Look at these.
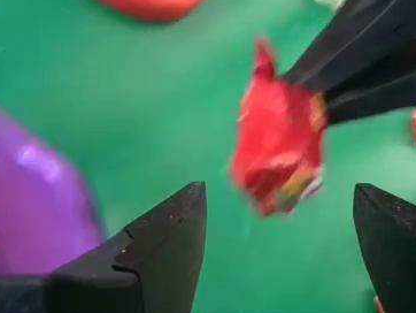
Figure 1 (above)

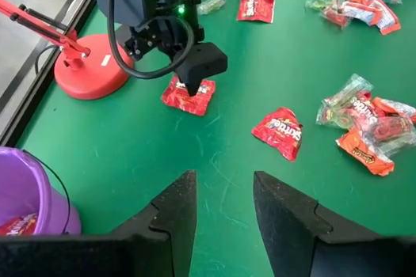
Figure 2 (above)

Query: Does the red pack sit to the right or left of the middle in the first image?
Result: right
